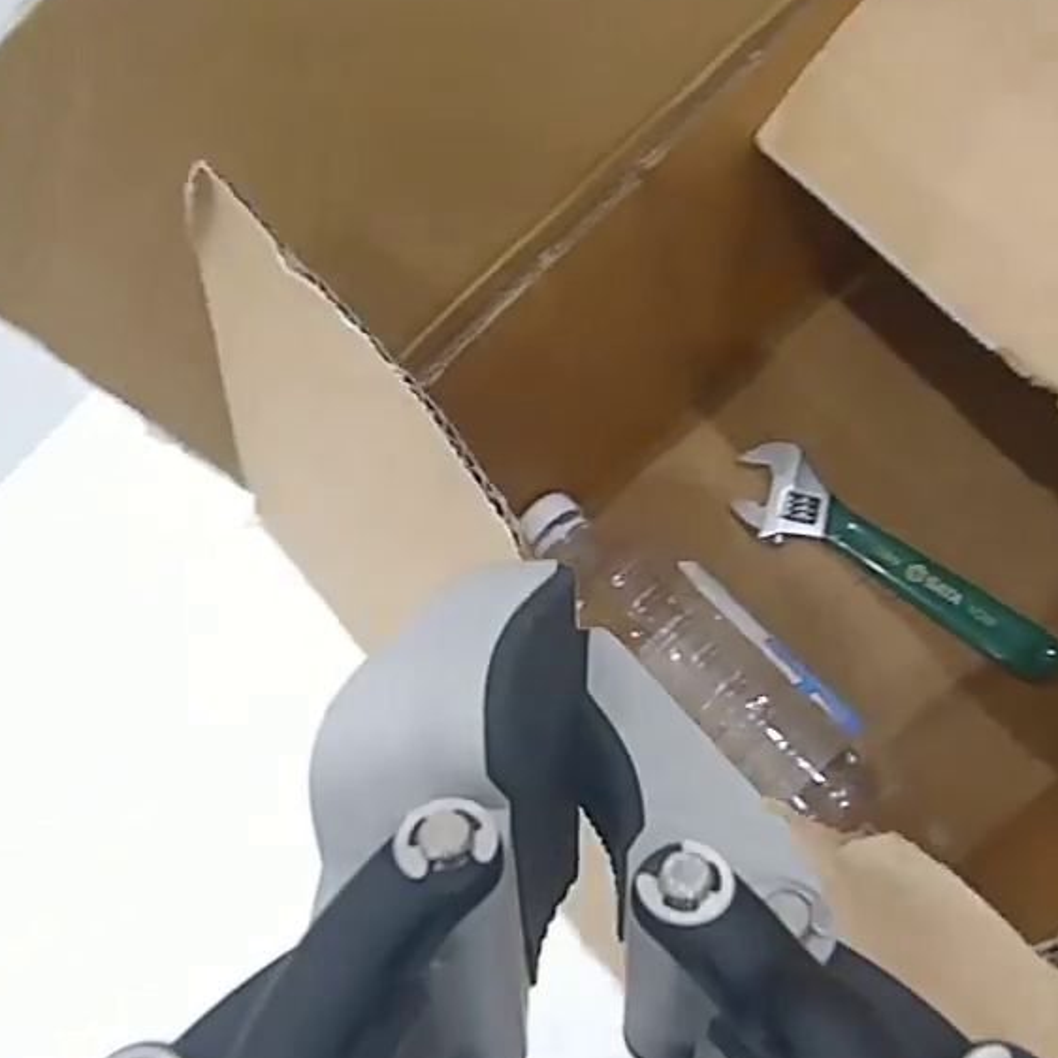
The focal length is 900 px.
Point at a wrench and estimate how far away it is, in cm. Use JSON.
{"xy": [799, 507], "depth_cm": 38.9}
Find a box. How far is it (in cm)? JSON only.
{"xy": [648, 64], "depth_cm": 24.4}
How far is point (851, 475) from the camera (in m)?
0.393
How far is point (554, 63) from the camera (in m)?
0.230
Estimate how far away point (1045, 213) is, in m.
0.248
